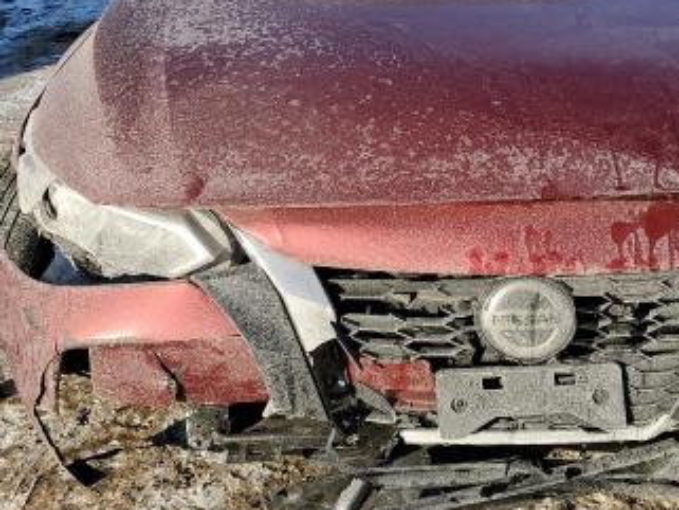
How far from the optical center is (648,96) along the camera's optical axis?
89.7 inches

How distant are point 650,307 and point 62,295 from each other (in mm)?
1208

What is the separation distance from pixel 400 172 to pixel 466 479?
64 cm

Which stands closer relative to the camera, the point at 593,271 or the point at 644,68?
the point at 593,271

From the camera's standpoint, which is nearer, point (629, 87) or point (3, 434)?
point (629, 87)

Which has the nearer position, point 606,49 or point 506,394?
point 506,394

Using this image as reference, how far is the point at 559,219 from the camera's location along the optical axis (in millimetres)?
2025

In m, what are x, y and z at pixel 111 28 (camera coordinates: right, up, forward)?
(-0.60, 0.60, 2.89)

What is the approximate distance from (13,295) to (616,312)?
131 cm

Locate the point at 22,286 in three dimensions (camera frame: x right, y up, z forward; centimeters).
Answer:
(-68, -7, 243)

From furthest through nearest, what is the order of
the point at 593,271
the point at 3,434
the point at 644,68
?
the point at 3,434 > the point at 644,68 > the point at 593,271

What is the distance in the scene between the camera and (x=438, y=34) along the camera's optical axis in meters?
2.57

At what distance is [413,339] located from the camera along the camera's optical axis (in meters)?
2.09

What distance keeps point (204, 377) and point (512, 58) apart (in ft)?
3.26

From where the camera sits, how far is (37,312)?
7.75ft

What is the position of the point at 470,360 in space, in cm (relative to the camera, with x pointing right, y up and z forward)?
(26, -21, 210)

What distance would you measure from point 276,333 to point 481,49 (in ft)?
2.85

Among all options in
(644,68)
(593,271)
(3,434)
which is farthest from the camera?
(3,434)

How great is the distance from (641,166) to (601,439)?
0.56 m

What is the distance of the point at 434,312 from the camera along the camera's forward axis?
2085 millimetres

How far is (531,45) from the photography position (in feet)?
8.18

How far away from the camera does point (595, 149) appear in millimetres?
2128

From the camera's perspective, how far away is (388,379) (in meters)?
2.15
